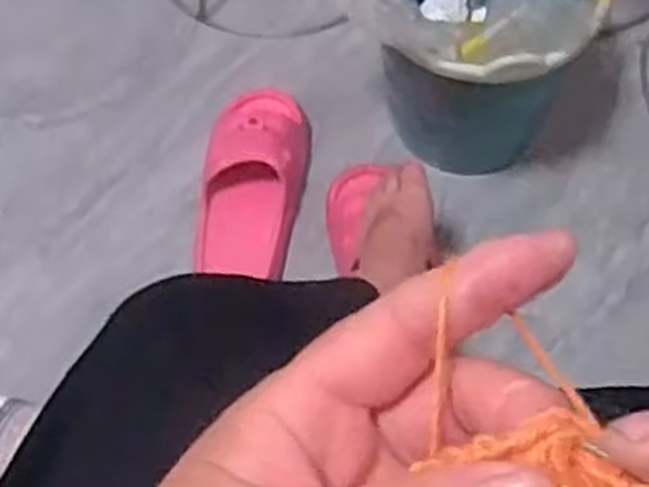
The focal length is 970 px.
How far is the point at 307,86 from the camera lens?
121.4 cm

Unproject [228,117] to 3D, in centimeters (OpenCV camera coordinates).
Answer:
(-11.1, -14.6, 115.4)

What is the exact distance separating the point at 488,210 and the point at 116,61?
0.513 meters

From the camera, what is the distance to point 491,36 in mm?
958

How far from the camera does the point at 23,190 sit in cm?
116.5

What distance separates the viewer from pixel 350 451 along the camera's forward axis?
218mm

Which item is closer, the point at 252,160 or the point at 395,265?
the point at 395,265

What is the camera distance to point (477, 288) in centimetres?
21.9

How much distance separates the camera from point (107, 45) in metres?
1.285

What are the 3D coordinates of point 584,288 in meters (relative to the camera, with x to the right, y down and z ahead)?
(0.307, 0.053, 1.129)

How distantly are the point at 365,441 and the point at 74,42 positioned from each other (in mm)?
1158

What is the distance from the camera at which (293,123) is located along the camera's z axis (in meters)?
1.163

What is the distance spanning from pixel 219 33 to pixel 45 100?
234mm

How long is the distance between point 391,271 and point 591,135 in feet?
1.584

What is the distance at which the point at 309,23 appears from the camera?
125.8 centimetres

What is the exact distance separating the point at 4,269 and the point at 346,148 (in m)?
0.423

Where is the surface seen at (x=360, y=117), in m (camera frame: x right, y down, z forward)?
(0.046, -0.152, 1.194)

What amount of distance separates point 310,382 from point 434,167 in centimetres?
98.5

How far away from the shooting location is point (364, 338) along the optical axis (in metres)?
0.218

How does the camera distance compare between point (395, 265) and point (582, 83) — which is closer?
point (395, 265)
